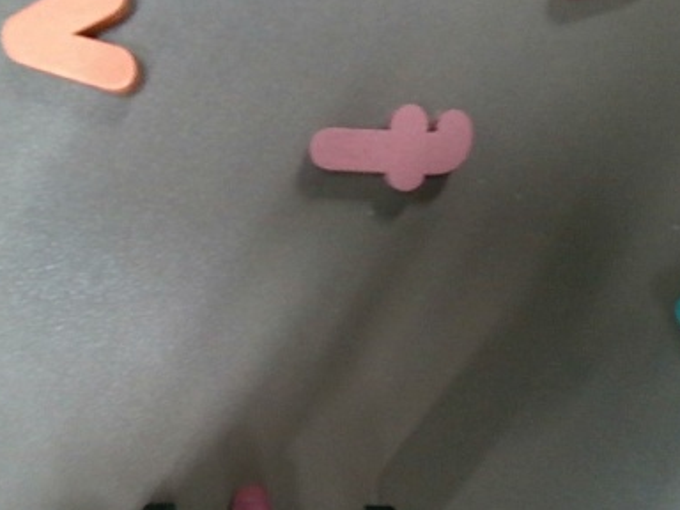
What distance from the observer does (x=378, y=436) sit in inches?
6.07

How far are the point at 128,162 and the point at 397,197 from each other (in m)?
0.057

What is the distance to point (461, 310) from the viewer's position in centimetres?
15.4

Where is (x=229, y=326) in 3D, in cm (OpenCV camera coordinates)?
(-2.4, 1.6, 14.7)

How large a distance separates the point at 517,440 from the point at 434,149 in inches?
2.76

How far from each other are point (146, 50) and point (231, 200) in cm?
3.5

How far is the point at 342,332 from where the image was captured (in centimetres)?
15.1

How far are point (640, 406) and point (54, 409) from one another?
134 mm

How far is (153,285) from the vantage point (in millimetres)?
144

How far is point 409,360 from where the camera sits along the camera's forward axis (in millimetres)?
154

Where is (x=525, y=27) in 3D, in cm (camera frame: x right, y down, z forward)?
(3.9, -4.9, 15.0)

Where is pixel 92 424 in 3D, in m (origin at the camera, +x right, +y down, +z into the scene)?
(-0.054, 0.037, 0.145)

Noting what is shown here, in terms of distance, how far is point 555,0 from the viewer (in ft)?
0.494

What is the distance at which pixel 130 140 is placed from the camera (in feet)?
0.462

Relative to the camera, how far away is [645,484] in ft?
0.540

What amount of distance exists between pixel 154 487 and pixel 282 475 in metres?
0.028

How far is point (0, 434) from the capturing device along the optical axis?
0.142 m

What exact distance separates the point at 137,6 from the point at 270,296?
65mm
